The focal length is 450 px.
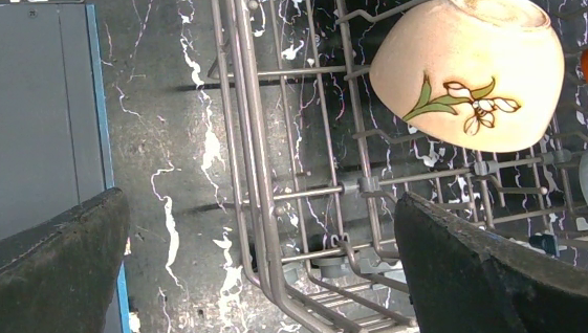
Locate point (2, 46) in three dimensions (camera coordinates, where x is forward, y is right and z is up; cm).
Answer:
(24.8, -16.8, 6.9)

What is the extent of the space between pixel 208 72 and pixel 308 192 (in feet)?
0.388

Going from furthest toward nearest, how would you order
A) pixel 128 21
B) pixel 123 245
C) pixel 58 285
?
pixel 128 21 > pixel 123 245 > pixel 58 285

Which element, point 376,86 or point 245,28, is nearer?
point 245,28

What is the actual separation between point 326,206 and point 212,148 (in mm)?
102

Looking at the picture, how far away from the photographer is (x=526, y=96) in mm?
250

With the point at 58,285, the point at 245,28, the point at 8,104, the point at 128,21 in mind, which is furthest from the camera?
the point at 128,21

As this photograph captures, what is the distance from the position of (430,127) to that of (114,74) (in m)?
0.213

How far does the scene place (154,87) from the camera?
0.319 m

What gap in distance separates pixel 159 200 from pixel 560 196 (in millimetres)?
372

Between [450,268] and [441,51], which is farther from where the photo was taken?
[441,51]

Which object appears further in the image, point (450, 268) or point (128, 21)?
point (128, 21)

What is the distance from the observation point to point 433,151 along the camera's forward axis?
0.399m

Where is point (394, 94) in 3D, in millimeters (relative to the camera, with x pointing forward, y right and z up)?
(274, 60, 43)

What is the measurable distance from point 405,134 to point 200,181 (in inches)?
6.96

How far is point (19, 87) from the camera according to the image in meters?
0.250

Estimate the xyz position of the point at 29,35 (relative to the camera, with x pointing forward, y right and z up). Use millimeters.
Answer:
(253, -155, 77)

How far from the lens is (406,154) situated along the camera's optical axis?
1.278ft

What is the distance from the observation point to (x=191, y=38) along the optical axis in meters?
0.329

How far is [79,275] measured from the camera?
4.29 inches

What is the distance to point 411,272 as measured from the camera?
0.444 feet

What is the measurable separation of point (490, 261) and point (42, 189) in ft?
0.805

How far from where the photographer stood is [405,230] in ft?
0.462
